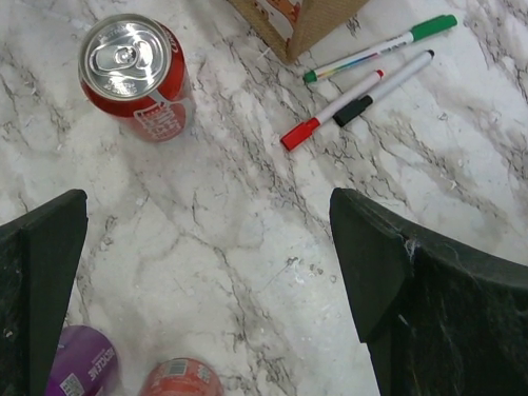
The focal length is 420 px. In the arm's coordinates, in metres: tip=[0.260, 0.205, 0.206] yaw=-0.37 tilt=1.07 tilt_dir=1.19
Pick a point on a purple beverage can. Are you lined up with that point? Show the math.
Purple beverage can: at (85, 369)
Where the gripper would land if it went straight down: (214, 212)
Offset right in the image ≈ -0.082 m
Offset up in the image ≈ -0.099 m
Image right, in the arm's axes = (cos(yaw), sin(yaw)) = (cos(-0.37), sin(-0.37)) = (0.932, -0.362)
Image up, in the arm's axes = (-sin(yaw), cos(yaw)) = (0.362, 0.932)
Move = offset right × image right + offset up × image up = -0.082 × (0.932, -0.362) + (-0.099) × (0.362, 0.932) = (-0.112, -0.063) m
Target = tip + move = (0.260, 0.205) + (-0.112, -0.063) = (0.148, 0.142) m
Distance to move = √((-0.112)² + (-0.063)²) = 0.129 m
Lined up (within 0.02 m)? 0.129 ≥ 0.02, so no
